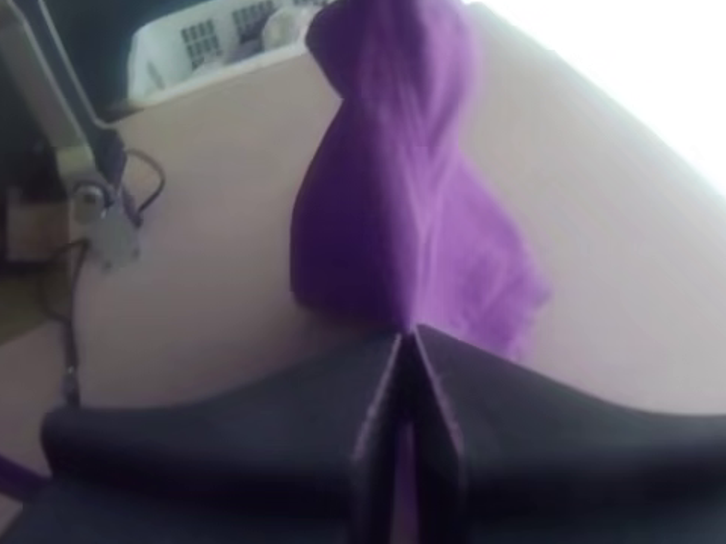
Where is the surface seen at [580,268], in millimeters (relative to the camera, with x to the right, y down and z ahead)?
(215, 0, 488)

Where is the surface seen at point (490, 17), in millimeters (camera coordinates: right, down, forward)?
(217, -438, 802)

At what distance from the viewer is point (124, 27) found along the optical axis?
137.6 cm

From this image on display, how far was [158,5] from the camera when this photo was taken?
53.16 inches

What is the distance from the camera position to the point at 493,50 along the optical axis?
0.735m

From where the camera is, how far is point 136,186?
2.148 feet

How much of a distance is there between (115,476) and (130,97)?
0.894 m

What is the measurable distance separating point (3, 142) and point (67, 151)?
5.510ft

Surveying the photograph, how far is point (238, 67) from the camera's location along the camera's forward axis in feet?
2.573

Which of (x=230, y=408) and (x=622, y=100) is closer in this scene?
(x=230, y=408)

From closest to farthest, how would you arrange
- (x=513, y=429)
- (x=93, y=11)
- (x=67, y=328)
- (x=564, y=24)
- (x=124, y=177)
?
(x=513, y=429) < (x=67, y=328) < (x=124, y=177) < (x=564, y=24) < (x=93, y=11)

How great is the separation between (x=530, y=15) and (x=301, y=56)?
0.492 metres

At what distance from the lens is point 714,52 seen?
1.834 feet

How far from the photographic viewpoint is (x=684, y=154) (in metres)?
0.556

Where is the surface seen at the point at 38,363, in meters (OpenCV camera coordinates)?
(-0.374, 0.117, 0.510)

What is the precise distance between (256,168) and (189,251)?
0.142 meters

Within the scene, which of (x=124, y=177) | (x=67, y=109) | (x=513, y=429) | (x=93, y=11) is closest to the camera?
(x=513, y=429)

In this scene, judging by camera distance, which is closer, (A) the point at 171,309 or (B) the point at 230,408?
(B) the point at 230,408

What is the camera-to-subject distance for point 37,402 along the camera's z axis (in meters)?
0.480

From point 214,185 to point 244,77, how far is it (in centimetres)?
24.2

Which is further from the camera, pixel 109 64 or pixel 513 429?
pixel 109 64

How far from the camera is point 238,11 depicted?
1.038 m

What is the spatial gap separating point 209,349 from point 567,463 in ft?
1.607
